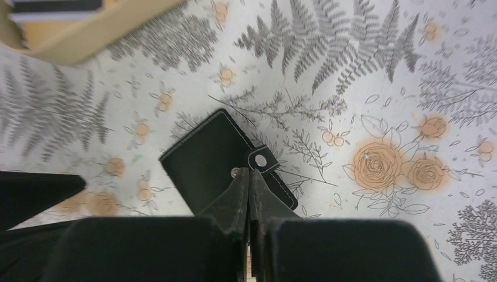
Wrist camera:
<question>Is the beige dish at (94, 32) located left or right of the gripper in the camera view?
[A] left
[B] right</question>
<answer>[A]</answer>
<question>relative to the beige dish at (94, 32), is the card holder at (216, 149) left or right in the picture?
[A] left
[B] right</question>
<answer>[B]</answer>
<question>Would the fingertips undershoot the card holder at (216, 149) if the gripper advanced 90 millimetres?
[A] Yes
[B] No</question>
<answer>[B]</answer>
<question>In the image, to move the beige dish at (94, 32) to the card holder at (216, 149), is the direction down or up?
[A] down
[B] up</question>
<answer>[A]</answer>
